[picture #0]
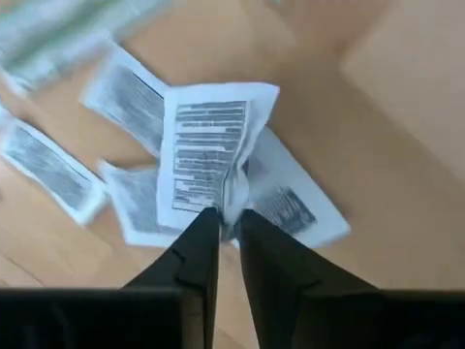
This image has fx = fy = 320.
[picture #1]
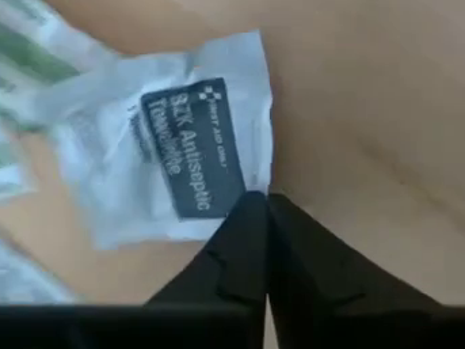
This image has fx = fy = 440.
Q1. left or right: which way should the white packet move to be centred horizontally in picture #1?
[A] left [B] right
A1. [B]

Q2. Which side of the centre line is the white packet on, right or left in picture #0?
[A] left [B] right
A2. [A]

